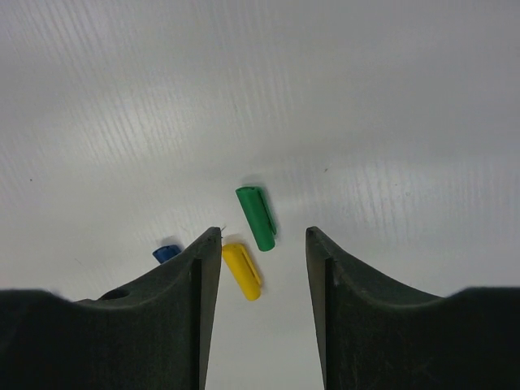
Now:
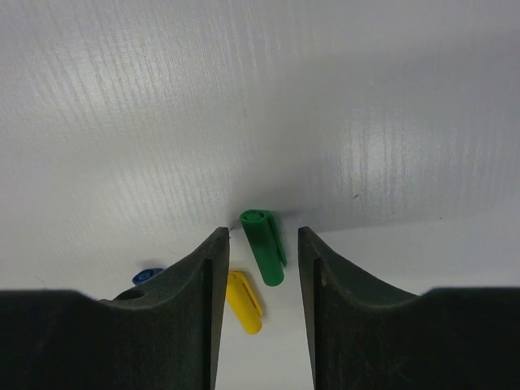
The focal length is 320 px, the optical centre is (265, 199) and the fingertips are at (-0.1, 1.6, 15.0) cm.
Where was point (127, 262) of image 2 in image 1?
[148, 241]
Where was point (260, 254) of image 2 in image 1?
[253, 222]
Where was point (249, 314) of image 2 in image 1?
[248, 282]
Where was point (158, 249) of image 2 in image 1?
[172, 229]
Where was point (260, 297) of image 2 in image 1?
[258, 267]
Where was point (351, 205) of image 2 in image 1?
[323, 177]
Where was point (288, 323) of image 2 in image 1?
[286, 292]
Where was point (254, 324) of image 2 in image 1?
[253, 292]
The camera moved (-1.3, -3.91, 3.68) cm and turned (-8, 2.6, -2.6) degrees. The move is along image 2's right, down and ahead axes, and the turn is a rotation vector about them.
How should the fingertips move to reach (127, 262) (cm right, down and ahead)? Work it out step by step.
In image 1: (148, 241)
Lens distortion: small
With the camera's turn undone = (148, 241) rotated by (8, -2.6, 2.6) degrees = (131, 191)
Shift in y = 191 − 262 = -71 px
Pixels from centre = 191 − 199 = -8 px
Depth = (focal length × move down − pixels from centre × move ahead) / shift = (320 × (-3.91) − (-8) × 3.68) / (-71) = (-1251.2 − (-29.44)) / (-71) = -1221.76 / (-71) = 17.2 cm
Right of the camera = (x − centre x) × depth / focal length = (127 − 265) × 17.2 / 320 = -7.4 cm
Down from the camera = (y − centre y) × depth / focal length = (262 − 199) × 17.2 / 320 = 3.4 cm
From the fingertips = (right, down, depth) − fingertips = (-7.4, 3.4, 17.2) − (-0.1, 1.6, 15.0) = (-7.3, 1.8, 2.2) cm
Between the fingers? no
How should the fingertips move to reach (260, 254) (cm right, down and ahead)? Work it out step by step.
In image 1: (253, 222)
Lens distortion: small
With the camera's turn undone = (253, 222) rotated by (8, -2.6, 2.6) degrees = (238, 176)
Shift in y = 176 − 254 = -78 px
Pixels from centre = 176 − 199 = -23 px
Depth = (focal length × move down − pixels from centre × move ahead) / shift = (320 × (-3.91) − (-23) × 3.68) / (-78) = (-1251.2 − (-84.64)) / (-78) = -1166.56 / (-78) = 15.0 cm
Right of the camera = (x − centre x) × depth / focal length = (260 − 265) × 15.0 / 320 = -0.2 cm
Down from the camera = (y − centre y) × depth / focal length = (254 − 199) × 15.0 / 320 = 2.6 cm
From the fingertips = (right, down, depth) − fingertips = (-0.2, 2.6, 15.0) − (-0.1, 1.6, 15.0) = (-0.1, 1.0, 0.0) cm
Between the fingers? yes
